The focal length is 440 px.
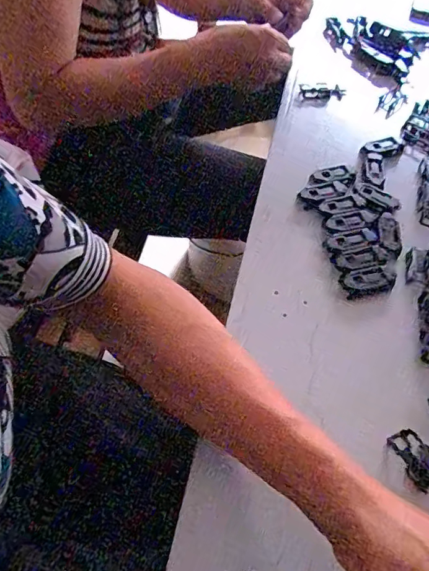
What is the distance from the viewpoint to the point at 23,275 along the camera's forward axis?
260 mm

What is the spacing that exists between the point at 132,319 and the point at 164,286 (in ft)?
0.109

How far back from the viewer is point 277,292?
39.3 cm

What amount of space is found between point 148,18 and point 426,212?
41.5cm

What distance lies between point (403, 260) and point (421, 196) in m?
0.096

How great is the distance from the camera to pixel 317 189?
447 mm

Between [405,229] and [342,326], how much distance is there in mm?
128

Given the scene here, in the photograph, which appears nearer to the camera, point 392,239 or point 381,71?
point 392,239

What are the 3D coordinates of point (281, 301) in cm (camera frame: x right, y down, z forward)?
(6.0, 1.3, 39.0)

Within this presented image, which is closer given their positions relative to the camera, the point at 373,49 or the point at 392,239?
the point at 392,239

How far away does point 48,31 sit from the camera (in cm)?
46.4

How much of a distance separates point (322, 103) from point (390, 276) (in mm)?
285

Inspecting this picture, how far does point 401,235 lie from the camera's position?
1.383 feet

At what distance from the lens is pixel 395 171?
48.0 centimetres

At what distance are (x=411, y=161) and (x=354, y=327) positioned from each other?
9.51 inches

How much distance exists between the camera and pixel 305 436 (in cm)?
25.2

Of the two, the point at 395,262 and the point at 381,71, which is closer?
the point at 395,262

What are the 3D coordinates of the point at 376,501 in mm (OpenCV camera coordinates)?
(83, 109, 227)

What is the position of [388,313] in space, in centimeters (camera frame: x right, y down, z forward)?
(15.3, 2.3, 38.3)

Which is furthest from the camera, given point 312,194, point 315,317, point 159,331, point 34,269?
point 312,194

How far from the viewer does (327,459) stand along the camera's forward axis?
0.242 m

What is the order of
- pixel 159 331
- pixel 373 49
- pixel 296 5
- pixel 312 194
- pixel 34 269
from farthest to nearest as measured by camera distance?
1. pixel 373 49
2. pixel 296 5
3. pixel 312 194
4. pixel 159 331
5. pixel 34 269

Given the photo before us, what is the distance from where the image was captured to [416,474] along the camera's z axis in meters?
0.314
